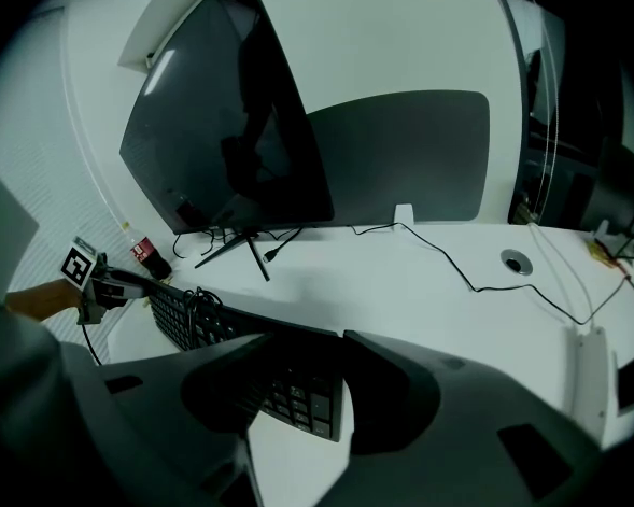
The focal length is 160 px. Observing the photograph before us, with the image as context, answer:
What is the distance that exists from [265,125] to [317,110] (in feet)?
0.406

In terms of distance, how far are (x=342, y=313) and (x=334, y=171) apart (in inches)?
10.04

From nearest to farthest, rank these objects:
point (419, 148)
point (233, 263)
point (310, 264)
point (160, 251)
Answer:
point (419, 148) → point (310, 264) → point (233, 263) → point (160, 251)

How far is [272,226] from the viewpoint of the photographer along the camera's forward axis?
0.477 meters

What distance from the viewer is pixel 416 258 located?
0.261 m

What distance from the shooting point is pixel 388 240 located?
0.317m

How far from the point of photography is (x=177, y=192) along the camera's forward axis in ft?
1.025

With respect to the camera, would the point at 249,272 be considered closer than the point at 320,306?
No

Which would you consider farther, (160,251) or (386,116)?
(160,251)

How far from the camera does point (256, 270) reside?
357mm

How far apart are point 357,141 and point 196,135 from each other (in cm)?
26.8

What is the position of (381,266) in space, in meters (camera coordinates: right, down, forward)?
(0.111, 0.022, 0.271)

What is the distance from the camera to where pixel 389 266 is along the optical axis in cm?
26.7

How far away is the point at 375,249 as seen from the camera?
30.9 cm

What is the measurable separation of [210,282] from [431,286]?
47.1cm

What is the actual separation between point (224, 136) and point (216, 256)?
0.385 metres

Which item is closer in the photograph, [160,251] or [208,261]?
[208,261]

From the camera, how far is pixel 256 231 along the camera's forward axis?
50.2 centimetres

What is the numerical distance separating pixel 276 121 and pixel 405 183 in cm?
23.8

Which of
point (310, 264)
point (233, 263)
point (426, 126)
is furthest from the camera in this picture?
point (233, 263)

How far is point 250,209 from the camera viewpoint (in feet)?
0.920

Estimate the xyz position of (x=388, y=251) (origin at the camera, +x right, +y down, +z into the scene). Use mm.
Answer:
(133, -4, 295)

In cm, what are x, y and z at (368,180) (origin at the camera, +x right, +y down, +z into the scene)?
(9.8, -13.8, 28.9)
